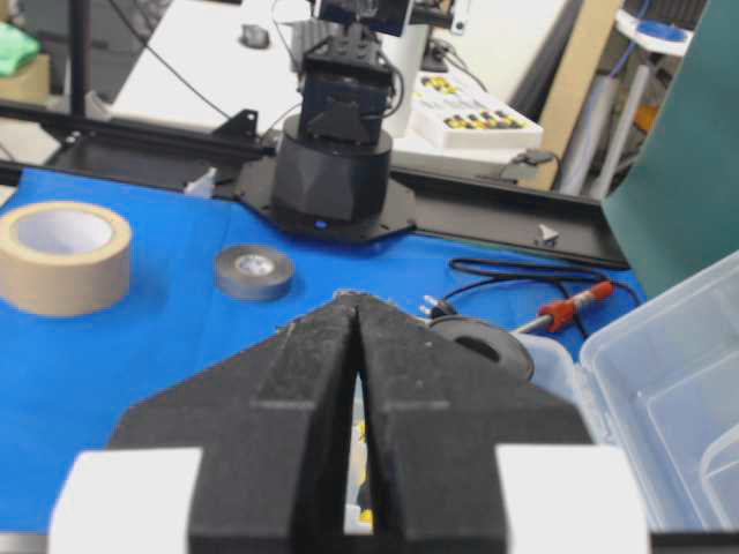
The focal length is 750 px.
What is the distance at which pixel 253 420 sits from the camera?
8.5 cm

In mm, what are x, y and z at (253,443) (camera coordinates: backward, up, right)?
(-81, -17, -12)

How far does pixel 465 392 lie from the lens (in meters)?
0.10

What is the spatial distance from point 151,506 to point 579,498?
44mm

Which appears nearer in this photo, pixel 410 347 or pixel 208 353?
pixel 410 347

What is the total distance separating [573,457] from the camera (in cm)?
8.0

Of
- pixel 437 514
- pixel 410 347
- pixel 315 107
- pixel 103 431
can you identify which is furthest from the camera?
pixel 315 107

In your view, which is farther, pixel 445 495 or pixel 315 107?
pixel 315 107

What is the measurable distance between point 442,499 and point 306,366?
0.112ft

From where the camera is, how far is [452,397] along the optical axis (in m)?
0.09

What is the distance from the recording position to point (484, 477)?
7.8cm

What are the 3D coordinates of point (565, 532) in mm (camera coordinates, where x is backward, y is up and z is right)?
(-78, -26, 21)

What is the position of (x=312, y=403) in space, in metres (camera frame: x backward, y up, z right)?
(-0.092, -0.014, -0.006)

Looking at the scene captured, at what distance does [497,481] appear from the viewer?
7.8 centimetres

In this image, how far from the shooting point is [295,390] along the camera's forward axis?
3.74 inches

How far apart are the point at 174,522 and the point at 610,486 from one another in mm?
45

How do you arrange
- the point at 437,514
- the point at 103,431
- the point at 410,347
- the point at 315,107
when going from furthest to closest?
the point at 315,107 → the point at 103,431 → the point at 410,347 → the point at 437,514

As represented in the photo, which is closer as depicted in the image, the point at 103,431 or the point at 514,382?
the point at 514,382

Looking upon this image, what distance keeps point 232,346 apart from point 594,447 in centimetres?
54.1

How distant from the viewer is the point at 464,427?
0.08 meters

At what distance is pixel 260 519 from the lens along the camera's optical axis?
7.7 cm

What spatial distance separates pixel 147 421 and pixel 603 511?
0.05 meters
